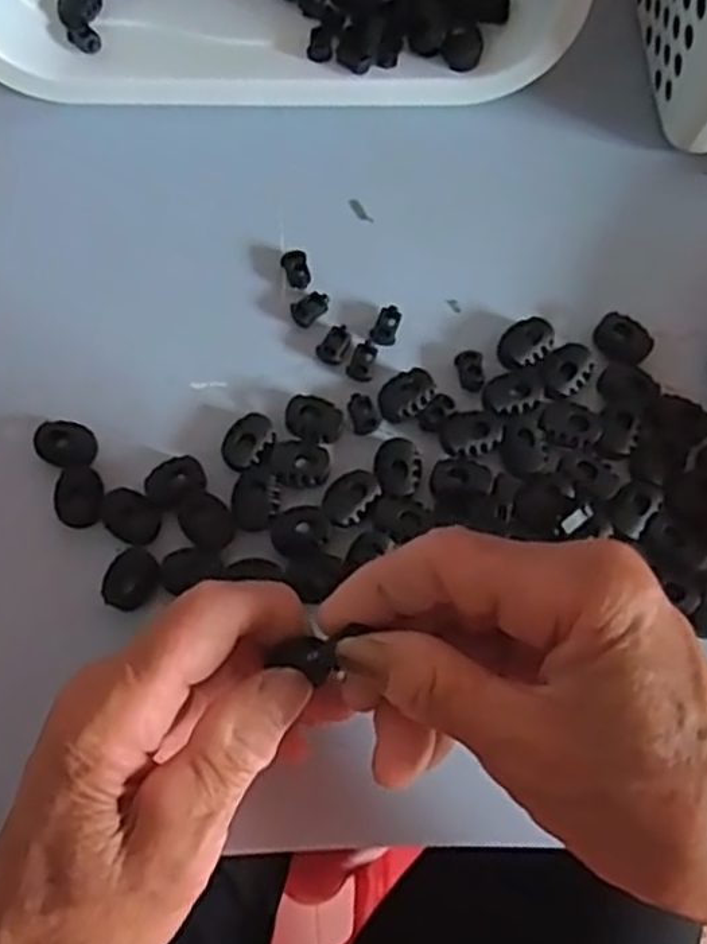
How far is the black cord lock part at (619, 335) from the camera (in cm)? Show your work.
Endpoints: (598, 324), (647, 356)
Actual span ~ 2.3 cm
Span in the image = sqrt((647 - 598)**2 + (356 - 324)**2) = 59 px
Focal length ~ 860 px
Depth = focal length * actual span / span in the image = 860 * 2.3 / 59 = 33.5 cm
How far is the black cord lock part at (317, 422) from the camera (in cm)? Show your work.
Endpoints: (284, 419), (343, 419)
Actual span ~ 2.2 cm
Span in the image = 343 - 284 = 59 px
Depth = focal length * actual span / span in the image = 860 * 2.2 / 59 = 32.1 cm
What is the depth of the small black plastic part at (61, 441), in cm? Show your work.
Endpoints: (33, 444), (97, 444)
Actual span ~ 2.4 cm
Span in the image = 97 - 33 = 64 px
Depth = focal length * actual span / span in the image = 860 * 2.4 / 64 = 32.2 cm
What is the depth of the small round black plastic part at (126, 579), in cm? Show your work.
Endpoints: (130, 547), (130, 611)
Actual span ~ 2.3 cm
Span in the image = 611 - 547 = 64 px
Depth = focal length * actual span / span in the image = 860 * 2.3 / 64 = 30.9 cm
